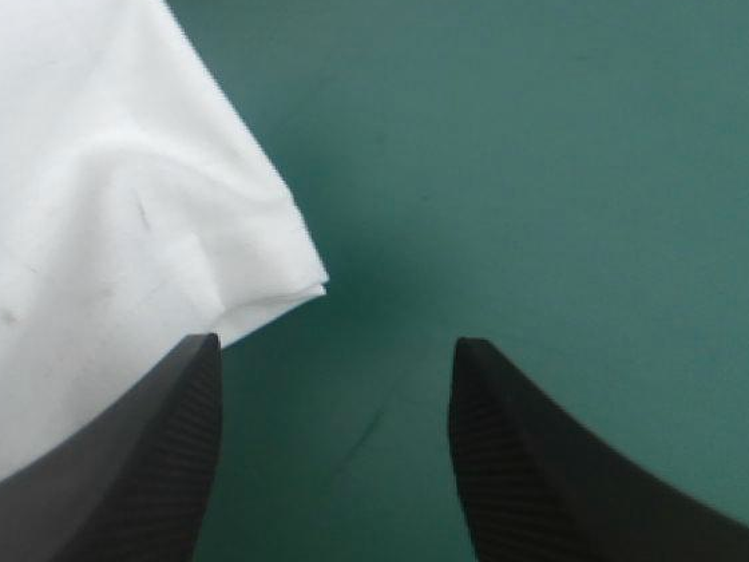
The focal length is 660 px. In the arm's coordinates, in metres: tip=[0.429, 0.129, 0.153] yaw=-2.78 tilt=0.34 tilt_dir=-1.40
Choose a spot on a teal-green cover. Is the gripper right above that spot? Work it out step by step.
Teal-green cover: pixel (545, 121)
Going straight down, the gripper lands at: (317, 315)
Error right in the picture ≈ 0.064 m
Error up in the picture ≈ 0.057 m
Picture right, in the arm's axes = (cos(yaw), sin(yaw)) = (cos(-2.78), sin(-2.78)) = (-0.935, -0.354)
Picture up, in the arm's axes = (-sin(yaw), cos(yaw)) = (0.354, -0.935)
Move = error right · picture right + error up · picture up = 0.064 · (-0.935, -0.354) + 0.057 · (0.354, -0.935) = (-0.040, -0.076) m
New position = tip + move = (0.429, 0.129) + (-0.040, -0.076) = (0.389, 0.053) m
Distance to move = √((-0.040)² + (-0.076)²) = 0.086 m
Lined up (within 0.02 m)? 0.086 ≥ 0.02, so no
